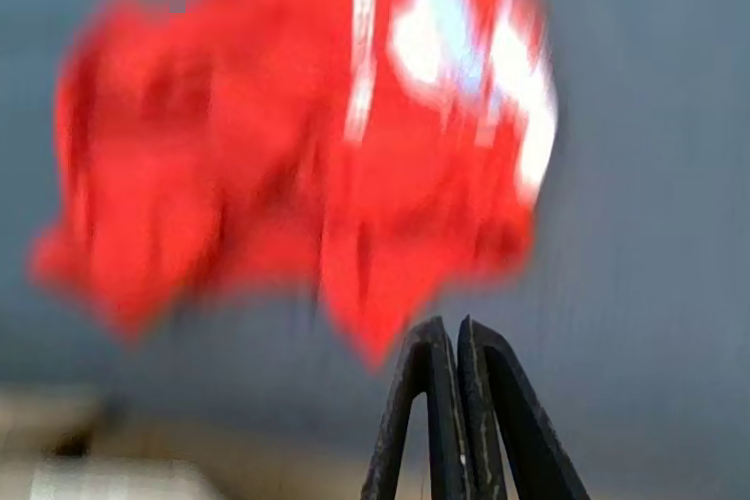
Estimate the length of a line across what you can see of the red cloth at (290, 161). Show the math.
Physical span ~ 25.0 cm
Opposite edges: (55, 136), (514, 186)
Span in the image = sqrt((514 - 55)**2 + (186 - 136)**2) = 462 px
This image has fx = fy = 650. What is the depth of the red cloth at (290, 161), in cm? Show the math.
Distance = focal length * physical span / span in the image = 650 * 25.0 / 462 = 35.2 cm
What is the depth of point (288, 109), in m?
0.341
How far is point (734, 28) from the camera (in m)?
0.395
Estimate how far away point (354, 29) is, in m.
0.347
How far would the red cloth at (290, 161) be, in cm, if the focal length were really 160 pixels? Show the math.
Distance = focal length * physical span / span in the image = 160 * 25.0 / 462 = 8.7 cm
